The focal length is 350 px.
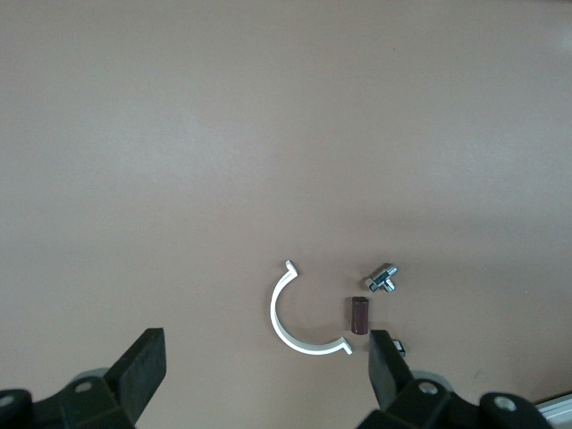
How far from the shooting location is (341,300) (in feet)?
2.056

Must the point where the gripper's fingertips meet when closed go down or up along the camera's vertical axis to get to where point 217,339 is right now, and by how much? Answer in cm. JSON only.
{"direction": "down", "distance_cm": 16.1}

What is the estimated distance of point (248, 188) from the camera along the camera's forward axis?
60.6 cm

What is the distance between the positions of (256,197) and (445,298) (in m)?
0.387

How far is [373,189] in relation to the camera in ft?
1.980

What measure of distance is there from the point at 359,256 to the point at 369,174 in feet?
0.474

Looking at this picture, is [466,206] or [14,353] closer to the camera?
[466,206]

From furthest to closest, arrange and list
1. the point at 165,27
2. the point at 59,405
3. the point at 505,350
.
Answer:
the point at 505,350, the point at 165,27, the point at 59,405

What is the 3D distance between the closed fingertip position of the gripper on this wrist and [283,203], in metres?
0.453

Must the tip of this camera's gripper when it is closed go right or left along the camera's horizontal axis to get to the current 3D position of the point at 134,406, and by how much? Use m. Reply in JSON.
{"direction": "left", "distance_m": 0.047}

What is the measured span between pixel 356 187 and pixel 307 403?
16.33 inches

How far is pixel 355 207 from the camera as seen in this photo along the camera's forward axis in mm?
607

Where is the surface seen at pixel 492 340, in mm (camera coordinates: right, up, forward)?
(374, -226, 633)

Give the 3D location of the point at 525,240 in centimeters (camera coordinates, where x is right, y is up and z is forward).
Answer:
(42.1, -4.0, 61.0)

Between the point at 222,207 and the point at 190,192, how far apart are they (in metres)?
0.062

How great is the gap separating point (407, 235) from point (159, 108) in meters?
0.484

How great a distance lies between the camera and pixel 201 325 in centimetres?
63.6

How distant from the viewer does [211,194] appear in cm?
60.8

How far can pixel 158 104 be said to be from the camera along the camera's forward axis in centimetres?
59.2

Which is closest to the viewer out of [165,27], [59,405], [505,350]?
[59,405]

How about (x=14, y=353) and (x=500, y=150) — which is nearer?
(x=500, y=150)

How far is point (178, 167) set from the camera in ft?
1.981

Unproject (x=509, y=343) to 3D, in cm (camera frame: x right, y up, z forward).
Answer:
(40.8, -23.1, 63.3)

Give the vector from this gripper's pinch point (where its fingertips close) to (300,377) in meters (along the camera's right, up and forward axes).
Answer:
(0.033, -0.235, 0.480)

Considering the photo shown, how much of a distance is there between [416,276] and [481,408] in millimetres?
551

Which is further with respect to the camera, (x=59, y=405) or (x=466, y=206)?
(x=466, y=206)

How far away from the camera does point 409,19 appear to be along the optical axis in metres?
0.570
